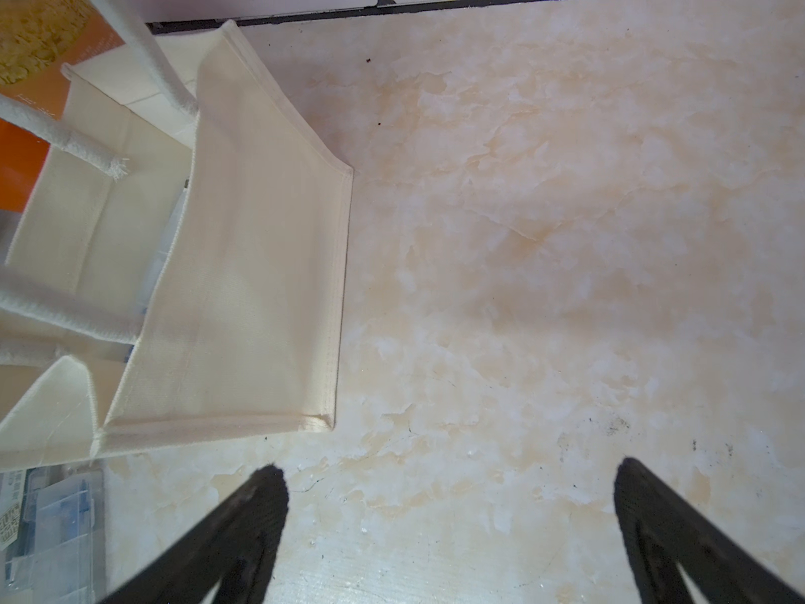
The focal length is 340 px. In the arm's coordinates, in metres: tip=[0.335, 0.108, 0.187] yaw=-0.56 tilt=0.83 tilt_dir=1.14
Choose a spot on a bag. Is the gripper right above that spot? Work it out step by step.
Bag: at (240, 261)
Going straight down, the gripper lands at: (488, 451)
Offset right in the image ≈ -0.142 m
Offset up in the image ≈ 0.104 m
Image right, in the arm's axes = (cos(yaw), sin(yaw)) = (cos(-0.56), sin(-0.56)) = (0.847, -0.531)
Image up, in the arm's axes = (-sin(yaw), cos(yaw)) = (0.531, 0.847)
Move = offset right × image right + offset up × image up = -0.142 × (0.847, -0.531) + 0.104 × (0.531, 0.847) = (-0.065, 0.163) m
Target = tip + move = (0.335, 0.108) + (-0.065, 0.163) = (0.270, 0.271) m
Distance to move = √((-0.065)² + 0.163²) = 0.175 m
Lined up (within 0.02 m)? 0.175 ≥ 0.02, so no
